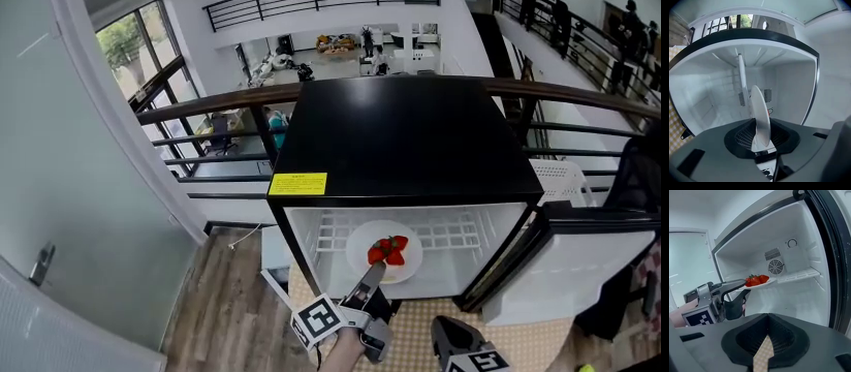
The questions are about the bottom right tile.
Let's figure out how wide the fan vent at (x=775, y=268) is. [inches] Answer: To fit around the fan vent at (x=775, y=268), the fingers should spread 3.2 in.
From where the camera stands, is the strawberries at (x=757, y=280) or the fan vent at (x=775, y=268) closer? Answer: Of the fan vent at (x=775, y=268) and the strawberries at (x=757, y=280), the one nearer the lens is the strawberries.
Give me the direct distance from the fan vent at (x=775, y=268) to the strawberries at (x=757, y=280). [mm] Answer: Going straight from the fan vent at (x=775, y=268) to the strawberries at (x=757, y=280) covers 190 mm.
